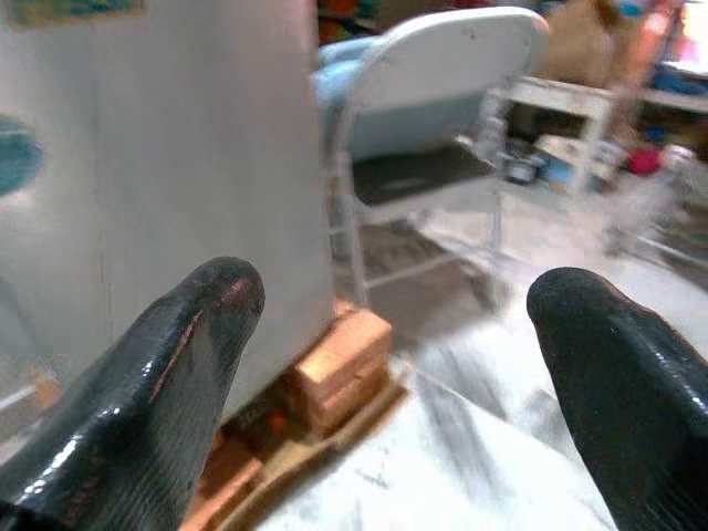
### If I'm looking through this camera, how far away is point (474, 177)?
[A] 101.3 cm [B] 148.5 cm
A

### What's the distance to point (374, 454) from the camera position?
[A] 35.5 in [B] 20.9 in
A

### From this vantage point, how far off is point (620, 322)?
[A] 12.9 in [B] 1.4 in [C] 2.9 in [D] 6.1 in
C

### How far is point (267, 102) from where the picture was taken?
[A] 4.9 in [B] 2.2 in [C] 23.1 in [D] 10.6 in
C

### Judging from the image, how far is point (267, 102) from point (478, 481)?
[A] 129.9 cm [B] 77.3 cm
B

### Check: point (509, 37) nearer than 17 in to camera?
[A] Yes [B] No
B

